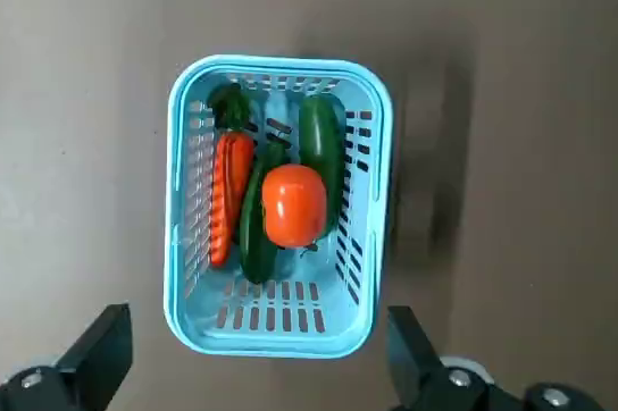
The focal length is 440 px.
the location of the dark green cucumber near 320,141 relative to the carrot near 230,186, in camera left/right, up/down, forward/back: 10 cm right, 5 cm up and 0 cm back
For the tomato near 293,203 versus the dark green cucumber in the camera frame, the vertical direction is down.
